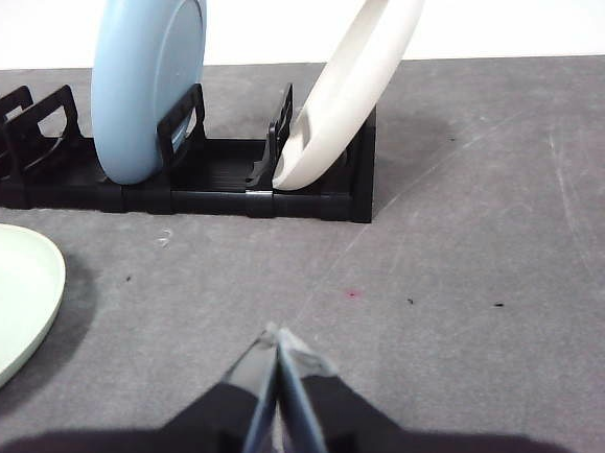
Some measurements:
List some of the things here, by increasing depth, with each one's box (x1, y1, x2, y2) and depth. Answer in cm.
- white plate: [274, 0, 424, 190]; 28.0 cm
- light blue plate: [91, 0, 206, 185]; 31.4 cm

